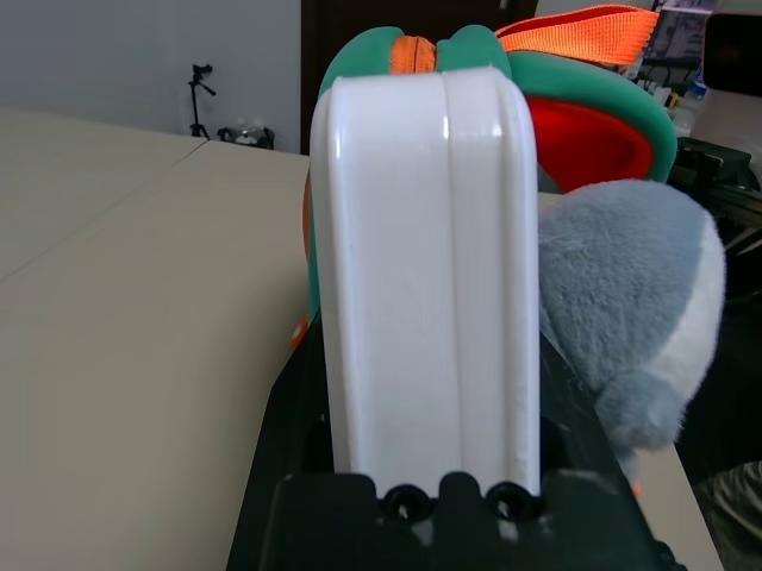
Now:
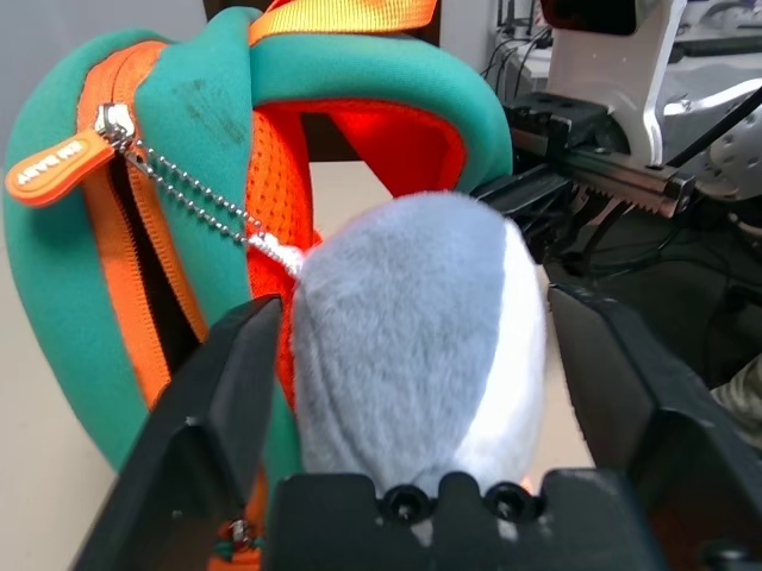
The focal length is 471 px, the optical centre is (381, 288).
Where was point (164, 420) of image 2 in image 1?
on the gripper
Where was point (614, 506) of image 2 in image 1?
on the gripper
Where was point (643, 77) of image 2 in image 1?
out of view
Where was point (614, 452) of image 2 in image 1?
on the gripper
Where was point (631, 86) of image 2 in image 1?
out of view
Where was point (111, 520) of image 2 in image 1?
on the gripper
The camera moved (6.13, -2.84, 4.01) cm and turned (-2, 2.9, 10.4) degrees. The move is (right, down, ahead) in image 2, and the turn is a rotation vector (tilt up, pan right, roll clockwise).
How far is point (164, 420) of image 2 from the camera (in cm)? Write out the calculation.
In image 1: it moves with the camera, so can't triangulate
Depth by eye ≈ 7.6 cm
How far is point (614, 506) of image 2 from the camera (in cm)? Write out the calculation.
In image 1: it moves with the camera, so can't triangulate
Depth by eye ≈ 6.3 cm
